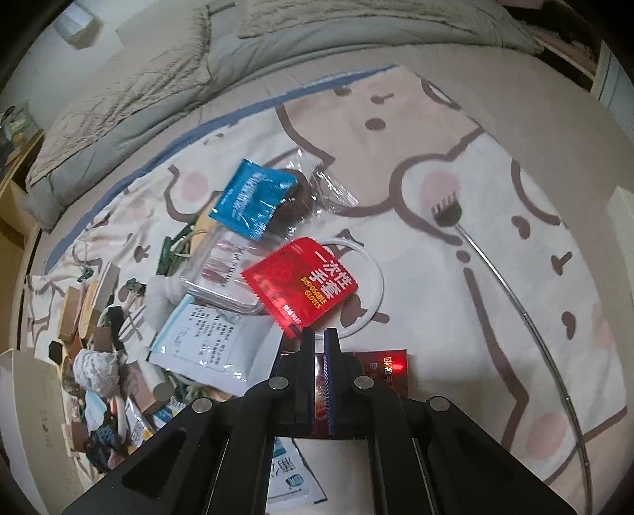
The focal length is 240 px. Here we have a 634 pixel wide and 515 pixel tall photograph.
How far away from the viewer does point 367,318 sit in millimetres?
167

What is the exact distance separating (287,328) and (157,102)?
2.061ft

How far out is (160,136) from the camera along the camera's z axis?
0.424 metres

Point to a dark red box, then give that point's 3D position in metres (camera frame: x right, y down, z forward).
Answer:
(380, 369), at (0.036, 0.056, 0.132)

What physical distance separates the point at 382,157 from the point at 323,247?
0.395 feet

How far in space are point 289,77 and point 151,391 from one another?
1.858 feet

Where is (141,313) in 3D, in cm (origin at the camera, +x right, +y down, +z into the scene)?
(-17.1, 3.9, 18.8)

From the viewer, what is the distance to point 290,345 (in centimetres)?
15.3

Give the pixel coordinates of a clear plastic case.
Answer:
[222, 277]

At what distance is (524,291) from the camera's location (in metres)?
0.143

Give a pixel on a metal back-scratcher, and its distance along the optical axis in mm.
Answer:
(495, 273), 155 mm

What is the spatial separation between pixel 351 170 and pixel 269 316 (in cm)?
16.0

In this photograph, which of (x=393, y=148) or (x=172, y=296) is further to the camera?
(x=393, y=148)

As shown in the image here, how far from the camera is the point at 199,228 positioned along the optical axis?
8.71 inches

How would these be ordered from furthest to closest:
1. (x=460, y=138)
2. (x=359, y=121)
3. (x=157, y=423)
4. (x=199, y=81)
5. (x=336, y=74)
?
1. (x=199, y=81)
2. (x=336, y=74)
3. (x=359, y=121)
4. (x=460, y=138)
5. (x=157, y=423)

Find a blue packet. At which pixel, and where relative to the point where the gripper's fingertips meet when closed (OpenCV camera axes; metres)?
(254,200), offset (-0.055, -0.096, 0.062)

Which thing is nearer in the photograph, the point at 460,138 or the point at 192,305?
the point at 192,305

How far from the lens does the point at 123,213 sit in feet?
0.879

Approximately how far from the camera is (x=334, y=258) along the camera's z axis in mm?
188

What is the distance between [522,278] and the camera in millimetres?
147

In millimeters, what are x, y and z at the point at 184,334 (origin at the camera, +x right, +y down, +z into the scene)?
(-90, 41, 143)

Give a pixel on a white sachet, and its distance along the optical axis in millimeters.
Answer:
[206, 337], 139 millimeters
